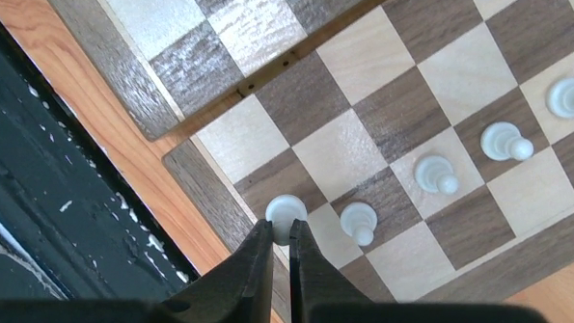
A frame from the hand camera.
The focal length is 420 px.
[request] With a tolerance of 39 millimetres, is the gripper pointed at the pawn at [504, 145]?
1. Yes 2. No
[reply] 2.
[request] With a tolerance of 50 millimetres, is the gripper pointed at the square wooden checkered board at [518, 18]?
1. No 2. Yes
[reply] 1.
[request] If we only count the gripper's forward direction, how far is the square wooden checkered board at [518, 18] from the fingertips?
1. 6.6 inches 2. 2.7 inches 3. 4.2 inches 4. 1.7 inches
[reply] 2.
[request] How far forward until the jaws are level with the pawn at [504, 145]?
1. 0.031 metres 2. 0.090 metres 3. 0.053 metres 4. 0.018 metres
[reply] 1.
